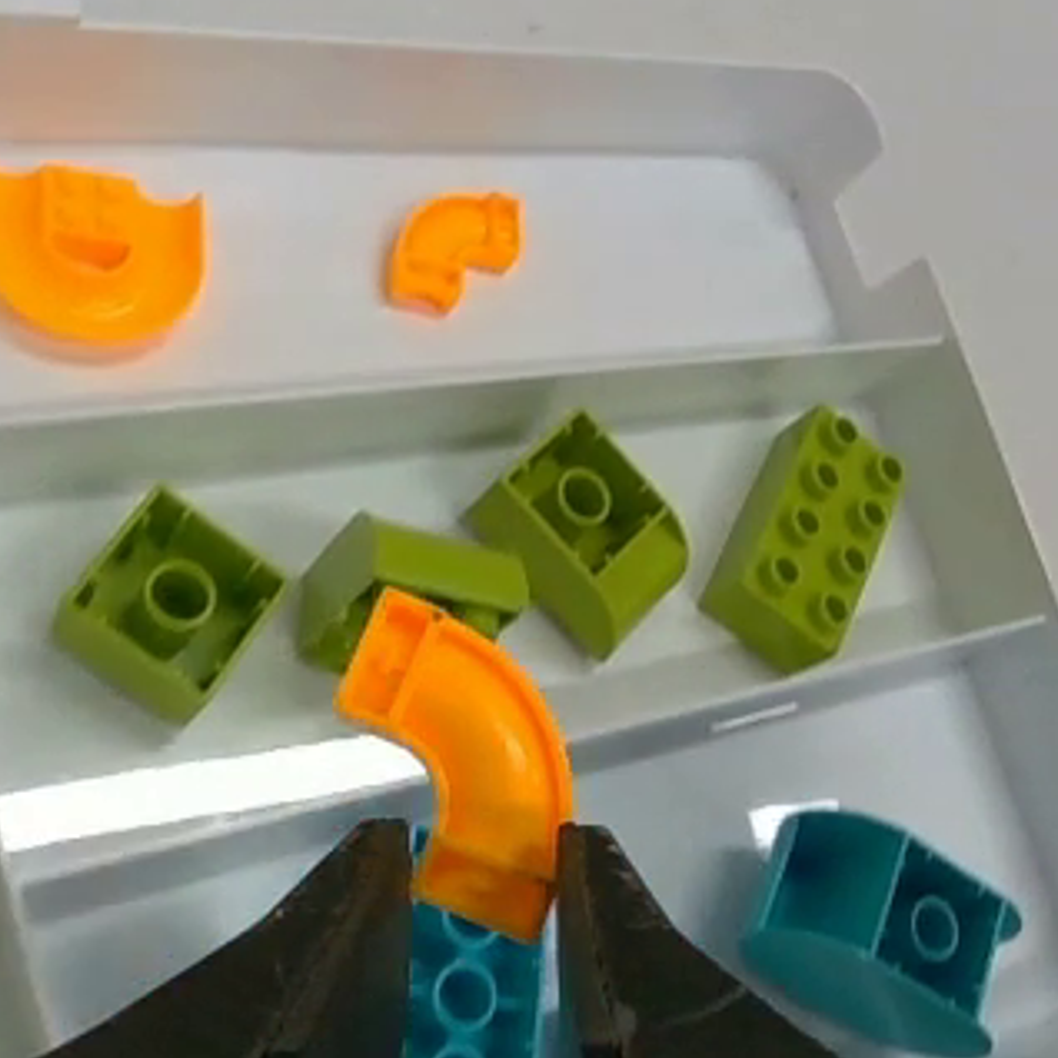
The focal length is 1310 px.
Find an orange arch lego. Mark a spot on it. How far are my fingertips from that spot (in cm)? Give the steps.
Where the fingertips would meet: pixel (501, 852), depth ≈ 14.9 cm
Orange arch lego: pixel (430, 683), depth ≈ 15.2 cm
Forward = object depth - fingertip depth = 15.2 - 14.9 = 0.3 cm
Right of the fingertips ≈ -0.8 cm
Down from the fingertips ≈ -1.9 cm
Distance = √(forward² + right² + down²) = √(0.3² + (-0.8)² + (-1.9)²) = 2.1 cm
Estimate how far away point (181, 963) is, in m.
0.248
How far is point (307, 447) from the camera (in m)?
0.279
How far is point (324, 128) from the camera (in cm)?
30.5
